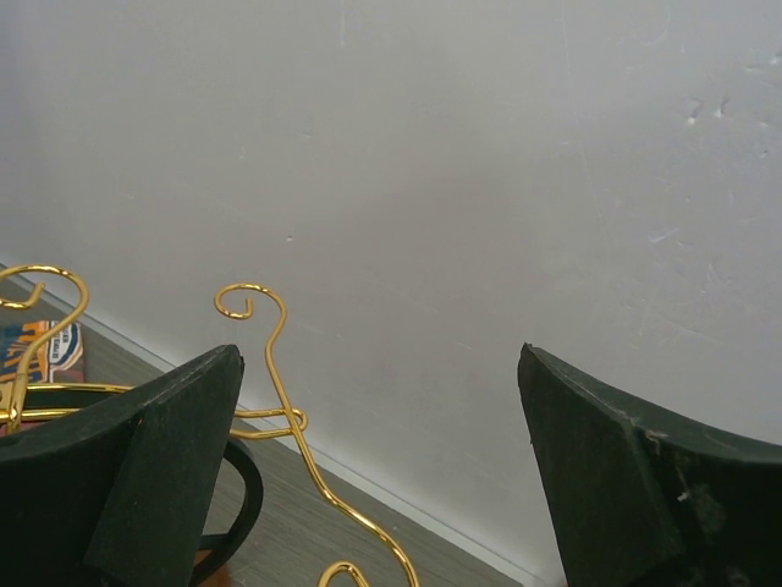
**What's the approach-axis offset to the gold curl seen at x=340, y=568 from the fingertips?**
I'd say 0.5in.

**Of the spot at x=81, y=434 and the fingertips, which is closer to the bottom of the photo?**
The spot at x=81, y=434 is closer to the bottom edge than the fingertips.

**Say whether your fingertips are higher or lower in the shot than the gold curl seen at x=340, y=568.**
In the shot, the fingertips appear higher than the gold curl seen at x=340, y=568.

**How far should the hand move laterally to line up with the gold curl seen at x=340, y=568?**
1.6in to the left or so.

